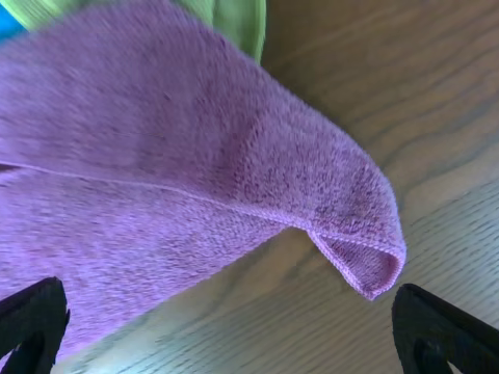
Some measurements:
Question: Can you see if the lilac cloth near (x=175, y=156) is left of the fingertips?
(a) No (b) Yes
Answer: b

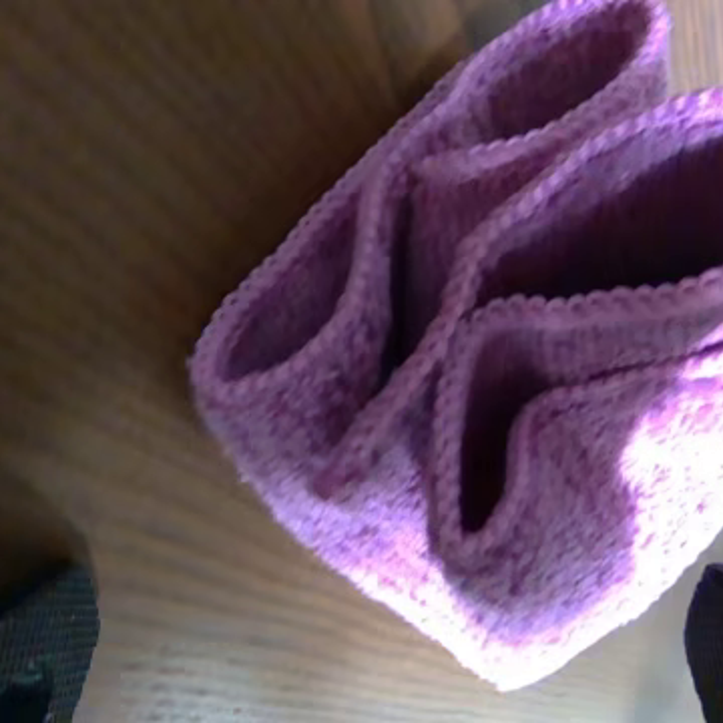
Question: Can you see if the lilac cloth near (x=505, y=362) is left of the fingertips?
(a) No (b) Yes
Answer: a

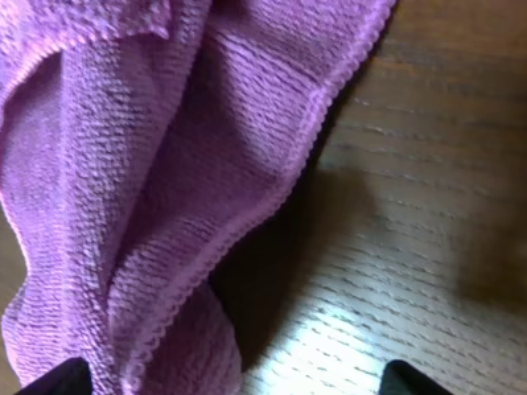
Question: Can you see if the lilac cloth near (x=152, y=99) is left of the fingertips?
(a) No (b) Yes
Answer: b

